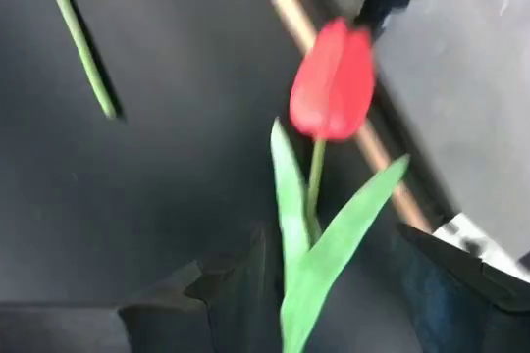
- If you trim the photo inward from its right edge, which gets cut off first, the red tulip at (x=334, y=79) or the loose green stem at (x=86, y=59)?
- The red tulip.
- Rotate the picture 90 degrees clockwise. Does the red tulip at (x=334, y=79) end up above or below the loose green stem at (x=86, y=59)?
- Below.
